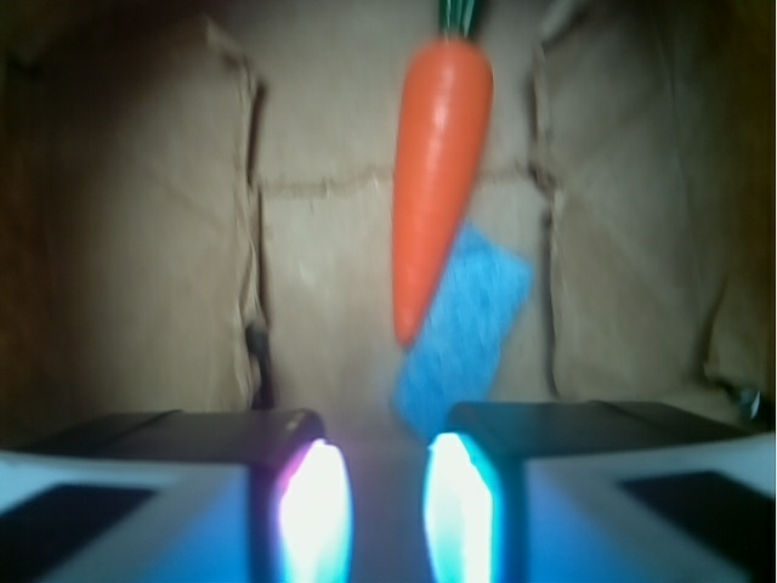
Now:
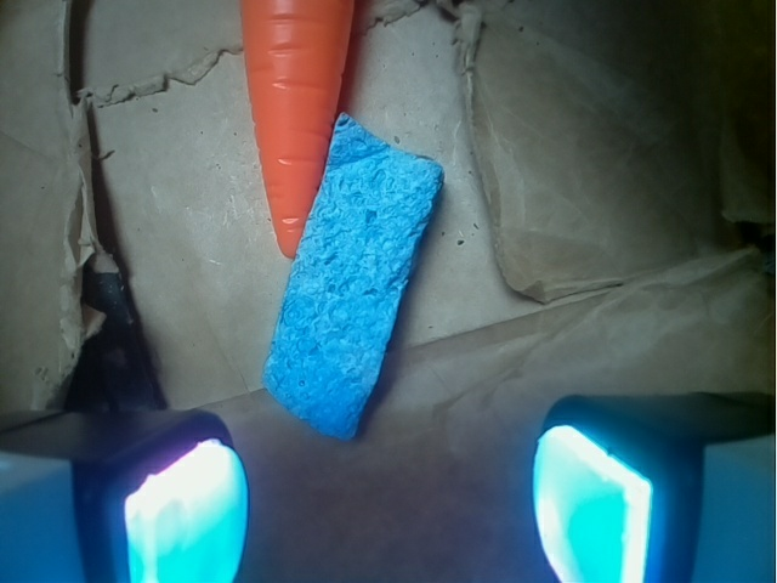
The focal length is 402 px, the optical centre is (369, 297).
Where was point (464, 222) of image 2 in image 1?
[528, 339]
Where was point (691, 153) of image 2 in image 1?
[693, 319]
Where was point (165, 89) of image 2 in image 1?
[323, 195]
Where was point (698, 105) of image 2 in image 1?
[705, 286]
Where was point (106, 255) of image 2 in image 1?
[261, 313]
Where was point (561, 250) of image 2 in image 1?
[592, 372]
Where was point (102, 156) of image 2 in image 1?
[264, 231]
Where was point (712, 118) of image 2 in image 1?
[713, 297]
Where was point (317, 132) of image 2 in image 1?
[444, 262]
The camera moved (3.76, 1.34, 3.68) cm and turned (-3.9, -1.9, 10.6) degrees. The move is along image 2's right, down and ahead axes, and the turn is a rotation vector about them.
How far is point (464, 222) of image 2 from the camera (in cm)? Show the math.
Same point in image 1: (528, 339)
Lens distortion: small
Corrected for the turn = (528, 339) rotated by (3.9, 1.9, -10.6) degrees = (546, 281)
Shift in x = 546 - 464 = 82 px
Pixels from centre = 546 - 369 = 177 px
Depth = (focal length · move right - pixels from centre · move ahead) / shift = (402 · 3.76 - 177 · 3.68) / 82 = (1511.52 - 651.36) / 82 = 860.16 / 82 = 10.5 cm
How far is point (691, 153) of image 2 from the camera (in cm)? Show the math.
Same point in image 1: (693, 319)
Lens distortion: too large to triangulate
Depth by eye ≈ 9.5 cm
